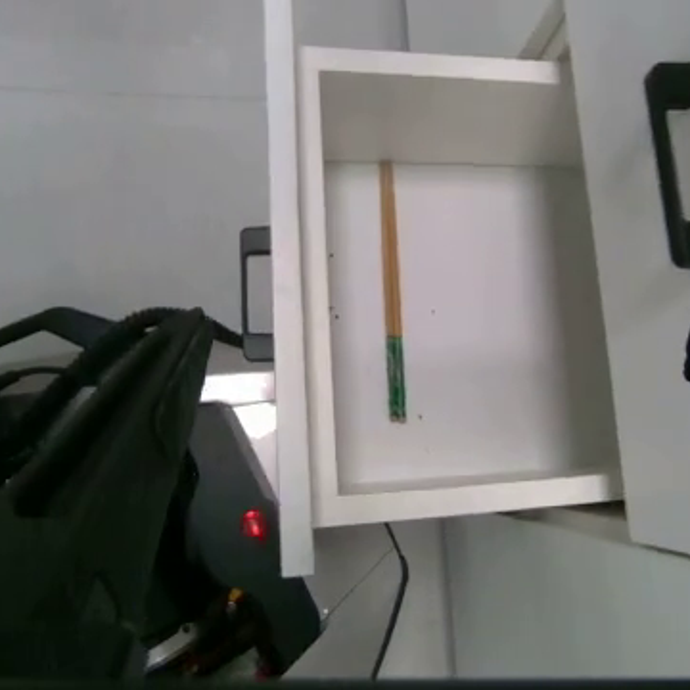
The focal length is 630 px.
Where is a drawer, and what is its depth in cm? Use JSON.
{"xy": [503, 443], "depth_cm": 50.3}
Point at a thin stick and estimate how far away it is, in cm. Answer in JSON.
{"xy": [397, 393], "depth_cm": 50.8}
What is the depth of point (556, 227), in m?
0.531
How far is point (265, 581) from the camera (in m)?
0.625
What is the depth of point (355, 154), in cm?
51.6
